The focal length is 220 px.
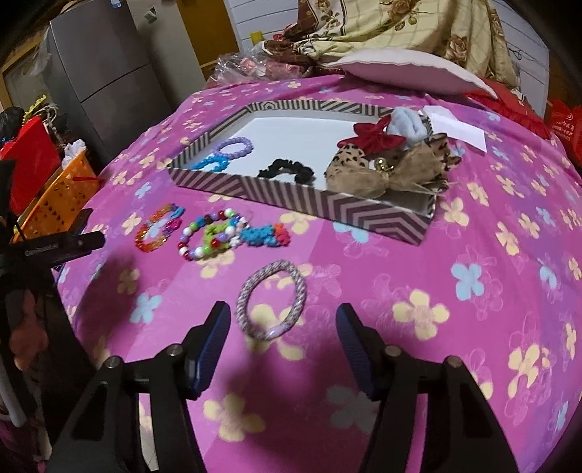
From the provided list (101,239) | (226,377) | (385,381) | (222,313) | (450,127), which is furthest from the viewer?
(450,127)

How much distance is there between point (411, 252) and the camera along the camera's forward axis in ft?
0.540

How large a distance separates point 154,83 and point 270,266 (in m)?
1.559

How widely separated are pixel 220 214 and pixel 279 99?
365mm

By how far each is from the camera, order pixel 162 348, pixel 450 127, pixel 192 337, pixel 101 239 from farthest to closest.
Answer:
1. pixel 450 127
2. pixel 101 239
3. pixel 162 348
4. pixel 192 337

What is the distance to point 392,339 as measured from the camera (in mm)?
131

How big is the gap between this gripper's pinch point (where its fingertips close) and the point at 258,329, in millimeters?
41

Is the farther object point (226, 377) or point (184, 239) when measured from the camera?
point (184, 239)

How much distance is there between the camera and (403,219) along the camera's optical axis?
0.152m

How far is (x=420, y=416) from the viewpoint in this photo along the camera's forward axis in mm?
92

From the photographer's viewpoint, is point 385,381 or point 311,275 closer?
point 385,381

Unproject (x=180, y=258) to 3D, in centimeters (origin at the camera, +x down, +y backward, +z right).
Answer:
(1.0, -21.6, -10.4)

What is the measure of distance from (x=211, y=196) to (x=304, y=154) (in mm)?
133

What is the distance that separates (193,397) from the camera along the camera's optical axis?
0.063m

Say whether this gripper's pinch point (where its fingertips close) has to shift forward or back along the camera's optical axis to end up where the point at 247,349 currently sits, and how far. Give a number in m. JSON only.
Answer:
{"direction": "forward", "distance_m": 0.020}

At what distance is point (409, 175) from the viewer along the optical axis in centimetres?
15.7

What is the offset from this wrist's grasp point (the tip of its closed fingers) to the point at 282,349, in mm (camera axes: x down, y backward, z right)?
(34, -16, 0)

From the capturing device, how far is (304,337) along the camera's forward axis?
0.147 meters

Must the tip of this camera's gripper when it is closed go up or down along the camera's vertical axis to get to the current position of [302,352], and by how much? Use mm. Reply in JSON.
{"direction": "down", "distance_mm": 34}

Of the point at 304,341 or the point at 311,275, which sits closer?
the point at 304,341

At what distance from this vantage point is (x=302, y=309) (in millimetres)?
160

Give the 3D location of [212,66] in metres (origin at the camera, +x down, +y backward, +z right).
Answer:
(-1.175, -1.026, -0.438)

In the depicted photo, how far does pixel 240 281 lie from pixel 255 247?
1.36 inches

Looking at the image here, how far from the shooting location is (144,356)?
0.516 feet

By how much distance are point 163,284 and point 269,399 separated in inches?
5.86

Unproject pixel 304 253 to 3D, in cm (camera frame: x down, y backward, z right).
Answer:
(0.4, -18.8, 2.0)

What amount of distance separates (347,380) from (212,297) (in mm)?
125
